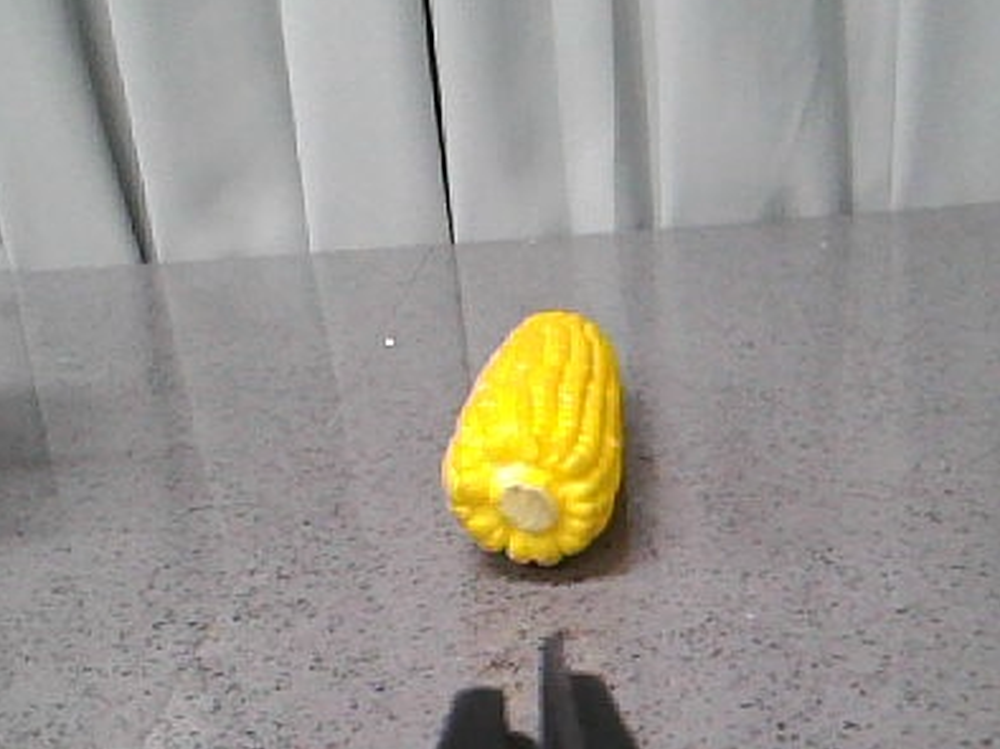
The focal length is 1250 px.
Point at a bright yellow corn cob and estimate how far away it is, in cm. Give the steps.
Pixel: (536, 448)
Edge pixels: (466, 406), (620, 465)
Apparent span = √((620 − 466)² + (465 − 406)²) = 165 px
Actual span ≈ 5.0 cm
Depth = focal length × actual span / apparent span = 1250 × 5.0 / 165 = 37.9 cm
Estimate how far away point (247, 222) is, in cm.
79.4
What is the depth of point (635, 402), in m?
0.49
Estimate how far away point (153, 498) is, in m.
0.44
